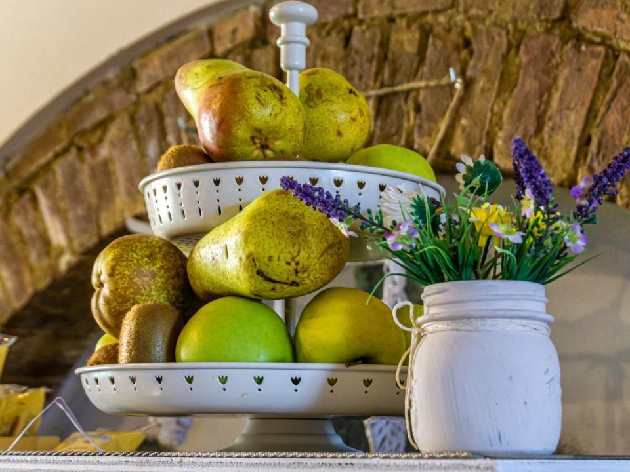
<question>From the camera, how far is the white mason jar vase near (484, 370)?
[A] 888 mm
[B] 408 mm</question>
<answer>A</answer>
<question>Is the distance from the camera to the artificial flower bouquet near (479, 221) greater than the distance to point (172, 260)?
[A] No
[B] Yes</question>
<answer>A</answer>
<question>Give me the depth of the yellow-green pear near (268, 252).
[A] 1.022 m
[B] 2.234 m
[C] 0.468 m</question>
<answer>A</answer>
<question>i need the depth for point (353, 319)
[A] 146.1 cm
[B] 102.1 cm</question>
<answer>B</answer>
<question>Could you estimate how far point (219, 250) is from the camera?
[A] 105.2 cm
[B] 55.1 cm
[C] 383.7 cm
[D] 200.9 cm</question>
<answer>A</answer>
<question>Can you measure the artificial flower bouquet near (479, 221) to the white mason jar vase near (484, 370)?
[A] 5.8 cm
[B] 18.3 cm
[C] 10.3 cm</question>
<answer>C</answer>
